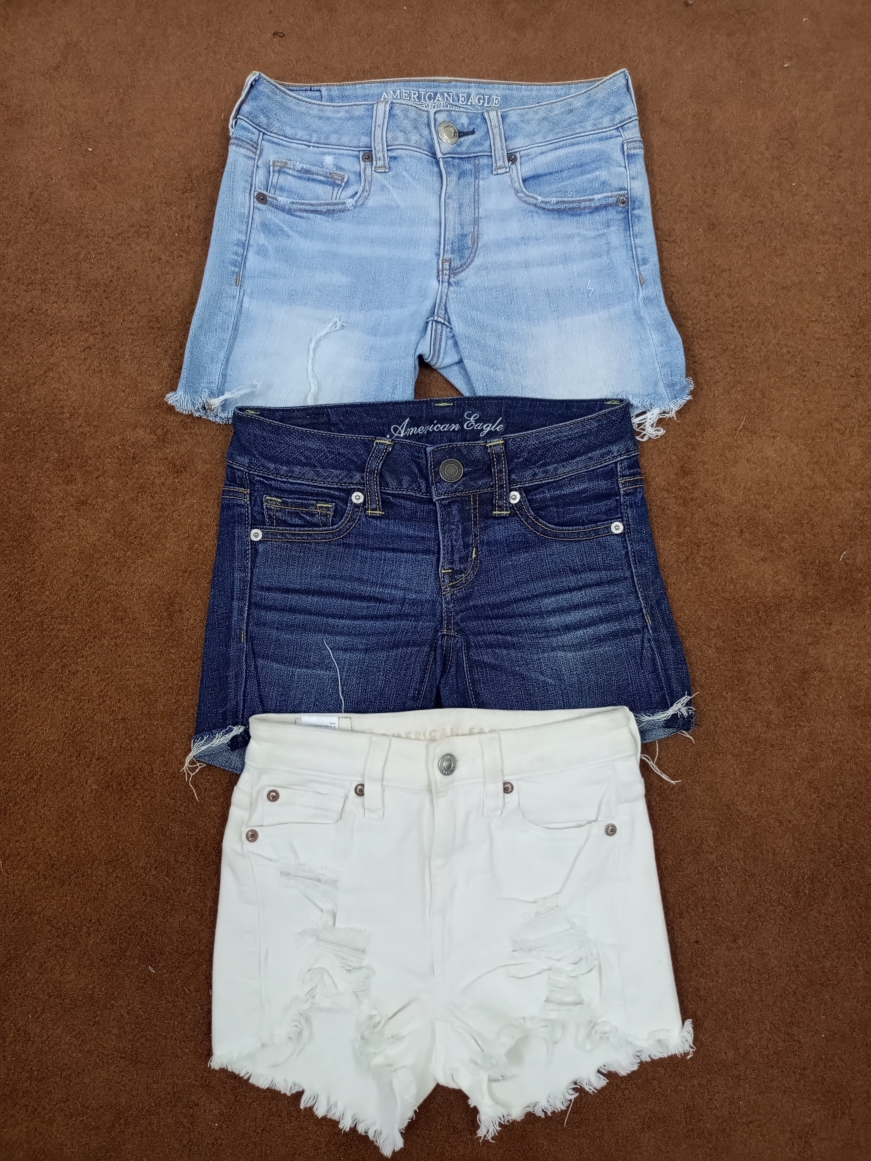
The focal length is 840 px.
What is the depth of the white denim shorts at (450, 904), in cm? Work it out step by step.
Endpoints: (211, 1024), (692, 1024)
Real size ≈ 37.5 cm
Size in pixels = 692 - 211 = 481 px
Depth = focal length * real size / size in pixels = 840 * 37.5 / 481 = 65.5 cm
